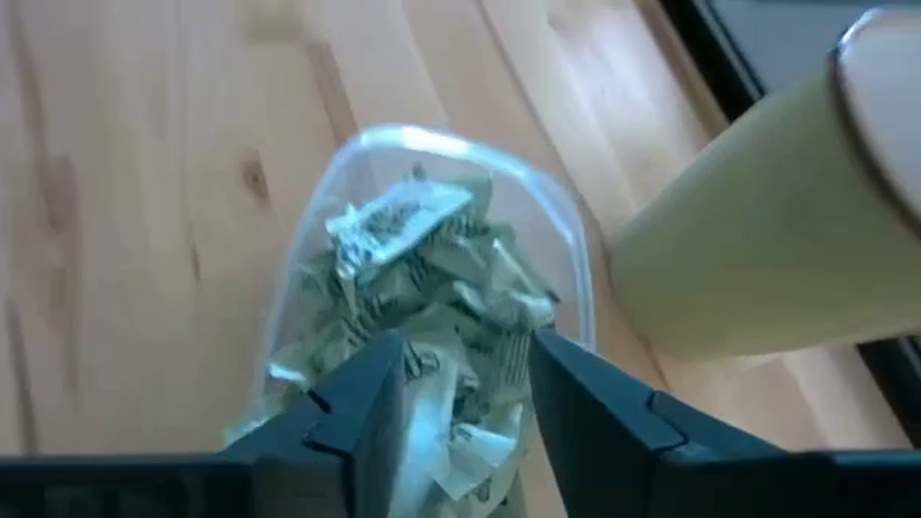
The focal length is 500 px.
(1) how to center the jaws on the cup located at 766,258? left or right, up or down, how much
Give it in cm.
Solution: 9.5 centimeters to the right, then 0.5 centimeters up
(2) Give the along-axis distance from the fingertip plane to the cup located at 766,258. Give it in cm.
Solution: about 5.0 centimeters
